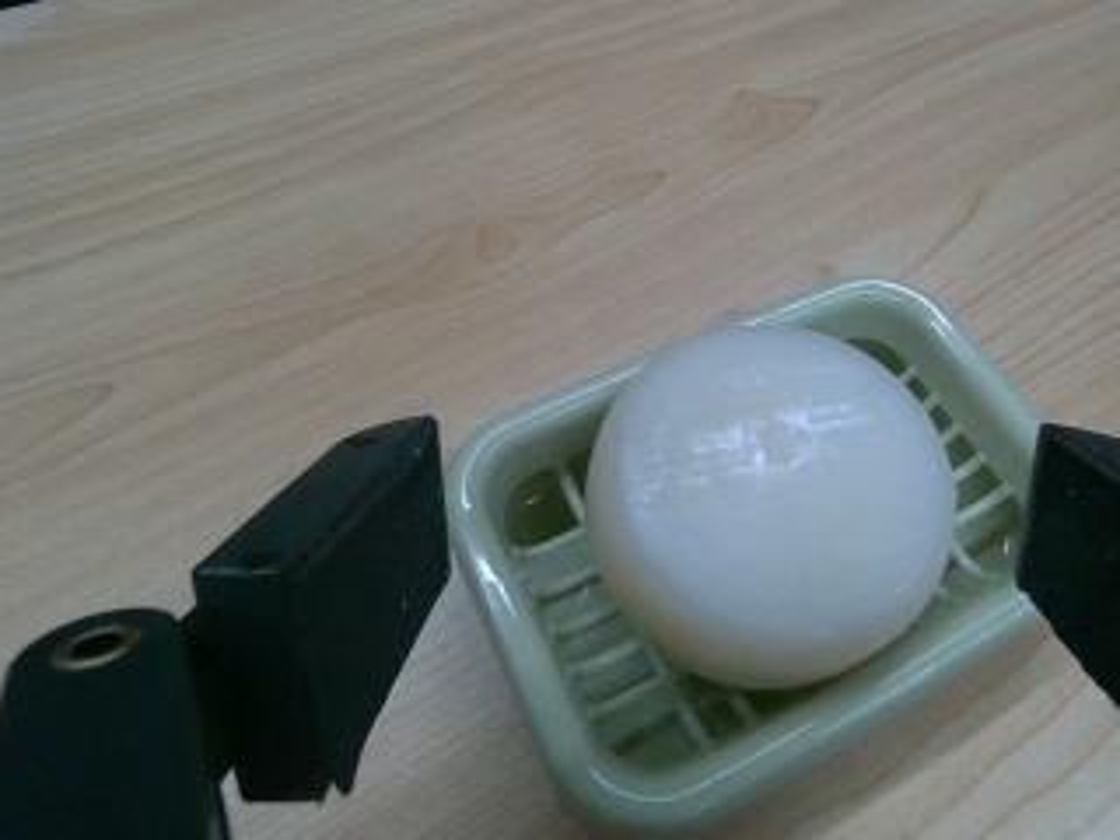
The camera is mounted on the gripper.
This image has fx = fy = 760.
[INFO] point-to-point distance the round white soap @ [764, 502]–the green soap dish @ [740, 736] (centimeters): 4.2
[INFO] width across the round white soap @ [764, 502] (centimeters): 6.4
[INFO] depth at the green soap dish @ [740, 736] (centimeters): 13.2
